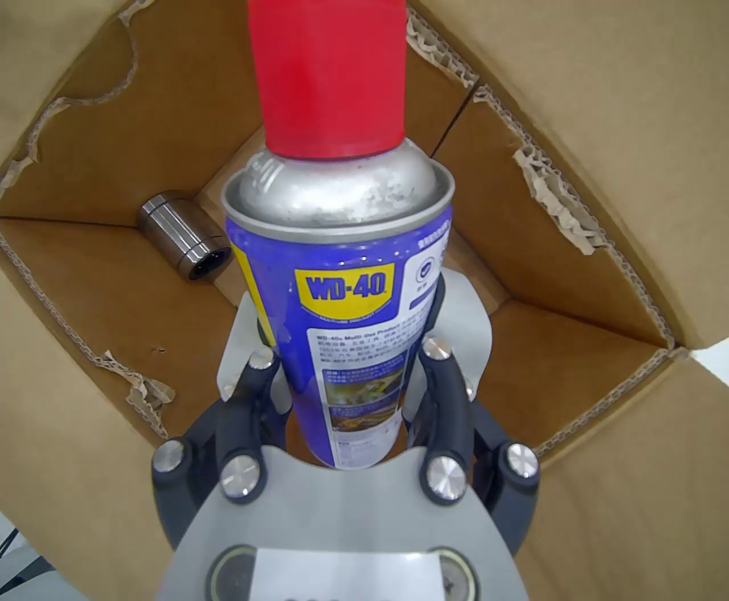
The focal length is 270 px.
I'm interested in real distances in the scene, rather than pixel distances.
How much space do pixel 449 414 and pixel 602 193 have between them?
0.340ft

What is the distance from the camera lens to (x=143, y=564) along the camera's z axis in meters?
0.142

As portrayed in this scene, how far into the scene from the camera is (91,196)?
0.189 m

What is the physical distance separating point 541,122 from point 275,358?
0.425 feet

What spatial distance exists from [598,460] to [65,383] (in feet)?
0.858

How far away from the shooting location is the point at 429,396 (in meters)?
0.080

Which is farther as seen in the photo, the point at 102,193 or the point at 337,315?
the point at 102,193

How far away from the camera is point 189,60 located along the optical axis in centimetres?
16.2

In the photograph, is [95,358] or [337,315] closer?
[337,315]

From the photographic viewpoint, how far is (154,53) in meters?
0.144

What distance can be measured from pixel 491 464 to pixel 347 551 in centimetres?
4.5

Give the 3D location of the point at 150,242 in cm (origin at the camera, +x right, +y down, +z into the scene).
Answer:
(-18.6, -4.2, 24.4)

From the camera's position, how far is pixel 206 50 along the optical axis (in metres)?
0.163

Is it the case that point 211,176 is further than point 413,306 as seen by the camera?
Yes

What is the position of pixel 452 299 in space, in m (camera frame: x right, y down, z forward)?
(0.036, 0.004, 0.099)

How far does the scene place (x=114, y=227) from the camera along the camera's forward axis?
0.724 feet

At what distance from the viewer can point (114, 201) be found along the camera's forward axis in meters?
0.206

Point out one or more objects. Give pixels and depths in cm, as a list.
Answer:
- metal cylinder [182,236]: 23.0 cm
- spray can [342,274]: 6.0 cm
